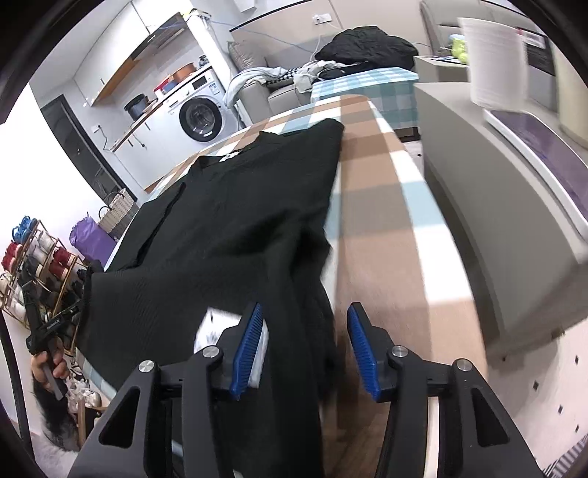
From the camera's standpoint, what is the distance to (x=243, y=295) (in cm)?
17.3

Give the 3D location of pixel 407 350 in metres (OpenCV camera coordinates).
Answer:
(0.041, 0.038, 0.074)

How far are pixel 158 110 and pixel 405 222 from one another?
10.003ft

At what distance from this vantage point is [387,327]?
135mm

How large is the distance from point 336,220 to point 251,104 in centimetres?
199.3

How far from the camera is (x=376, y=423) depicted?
99 millimetres

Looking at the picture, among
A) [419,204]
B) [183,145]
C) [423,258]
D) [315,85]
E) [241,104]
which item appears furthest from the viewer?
[183,145]

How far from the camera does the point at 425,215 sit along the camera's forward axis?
0.582 feet

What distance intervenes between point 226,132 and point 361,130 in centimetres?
231.2

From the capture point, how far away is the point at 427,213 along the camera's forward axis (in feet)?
0.583

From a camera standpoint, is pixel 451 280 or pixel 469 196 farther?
pixel 469 196

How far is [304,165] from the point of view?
276mm

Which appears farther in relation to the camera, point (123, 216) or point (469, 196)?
point (123, 216)

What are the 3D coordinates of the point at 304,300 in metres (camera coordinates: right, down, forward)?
(0.002, 0.034, 0.157)

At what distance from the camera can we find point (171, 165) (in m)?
2.561

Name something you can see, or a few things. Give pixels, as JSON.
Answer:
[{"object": "white label", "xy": [215, 327]}]

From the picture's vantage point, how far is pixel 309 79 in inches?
54.75

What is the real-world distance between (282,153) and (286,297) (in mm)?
247
